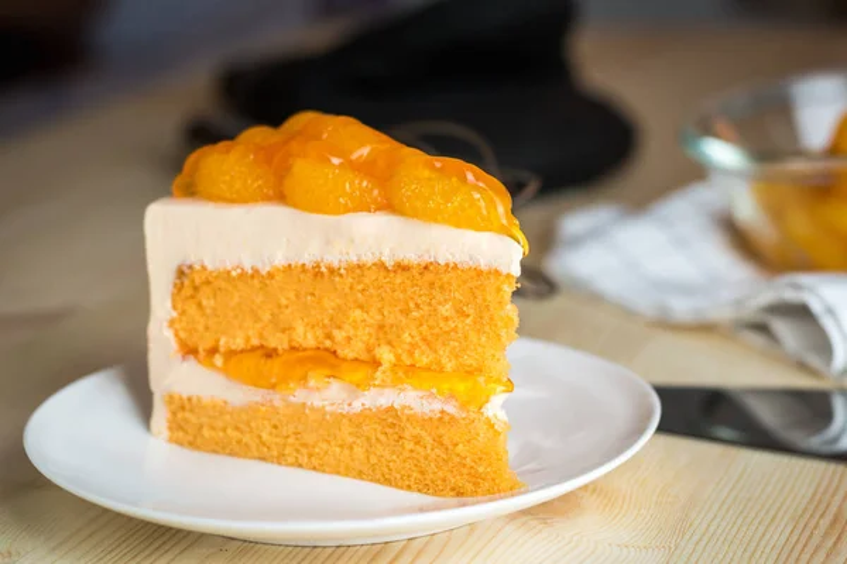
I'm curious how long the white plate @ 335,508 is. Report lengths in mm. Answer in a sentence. Based on the photo, the length of the white plate @ 335,508 is estimated at 171 mm.
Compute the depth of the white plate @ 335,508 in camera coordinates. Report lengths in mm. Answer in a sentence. Judging by eye, the white plate @ 335,508 is 504 mm from the camera.
